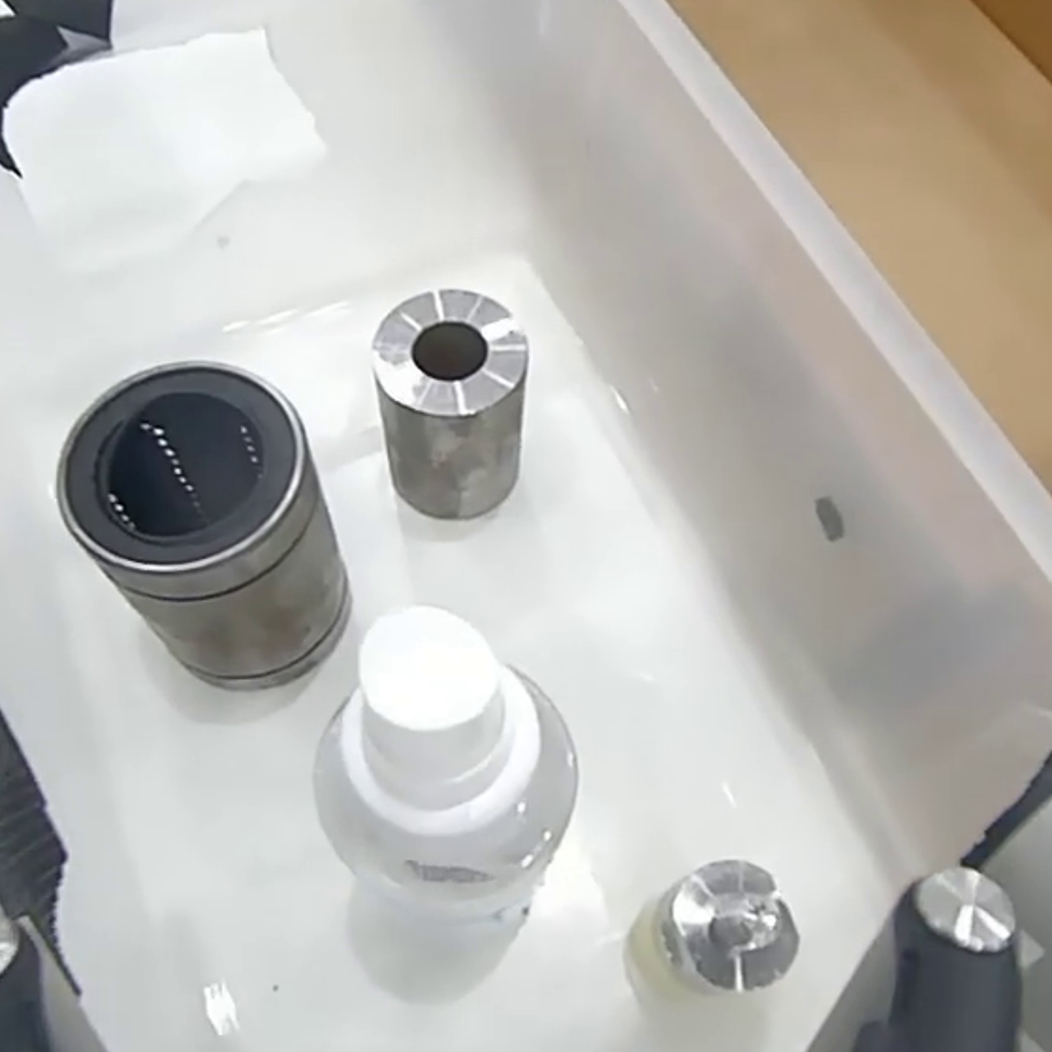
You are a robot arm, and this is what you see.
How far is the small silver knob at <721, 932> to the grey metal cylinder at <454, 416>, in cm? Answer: 12.7 centimeters
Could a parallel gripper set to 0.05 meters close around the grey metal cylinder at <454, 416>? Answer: yes
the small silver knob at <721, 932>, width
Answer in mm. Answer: 25 millimeters
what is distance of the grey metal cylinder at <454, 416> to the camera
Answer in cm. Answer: 21.1 centimeters
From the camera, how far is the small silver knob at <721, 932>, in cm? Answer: 17.1 centimeters
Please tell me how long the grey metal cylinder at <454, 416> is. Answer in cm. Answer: 6.0 centimeters
